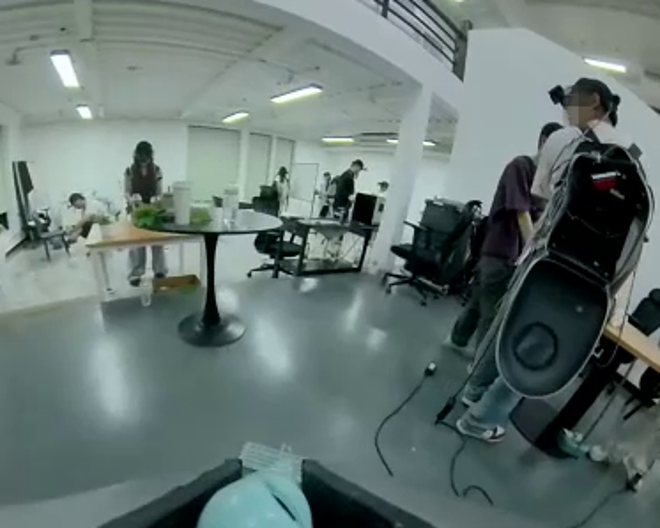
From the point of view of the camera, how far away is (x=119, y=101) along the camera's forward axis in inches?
141.78

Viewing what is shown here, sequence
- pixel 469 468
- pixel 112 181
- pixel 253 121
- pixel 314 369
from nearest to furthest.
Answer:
pixel 469 468
pixel 314 369
pixel 112 181
pixel 253 121

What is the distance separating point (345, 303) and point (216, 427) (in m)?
1.674

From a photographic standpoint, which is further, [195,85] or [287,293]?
[195,85]

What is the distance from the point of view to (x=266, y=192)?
3.223 meters

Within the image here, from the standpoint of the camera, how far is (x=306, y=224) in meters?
2.716

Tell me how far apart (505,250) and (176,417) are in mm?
1922

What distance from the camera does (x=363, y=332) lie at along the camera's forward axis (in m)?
1.981

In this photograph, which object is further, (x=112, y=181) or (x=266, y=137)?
(x=266, y=137)

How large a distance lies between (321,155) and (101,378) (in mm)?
5686

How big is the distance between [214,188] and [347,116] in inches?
121.20

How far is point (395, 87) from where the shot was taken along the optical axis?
3.716 metres

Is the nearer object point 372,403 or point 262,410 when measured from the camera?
point 262,410

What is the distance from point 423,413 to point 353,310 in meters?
1.149

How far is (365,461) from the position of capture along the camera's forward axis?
0.920 metres

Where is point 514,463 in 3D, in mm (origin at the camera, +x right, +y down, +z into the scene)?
(982, 920, 1007)

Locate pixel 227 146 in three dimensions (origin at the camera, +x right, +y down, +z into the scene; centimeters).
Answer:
(-210.6, -262.3, 548.5)

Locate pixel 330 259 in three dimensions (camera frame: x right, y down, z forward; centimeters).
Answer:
(0.3, -6.0, 351.5)

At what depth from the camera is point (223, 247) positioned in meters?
3.997

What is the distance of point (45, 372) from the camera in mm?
859

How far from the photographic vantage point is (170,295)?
196.0cm

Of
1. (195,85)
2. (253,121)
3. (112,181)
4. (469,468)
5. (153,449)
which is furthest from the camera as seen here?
(253,121)

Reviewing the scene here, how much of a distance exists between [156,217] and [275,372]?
3.267 feet
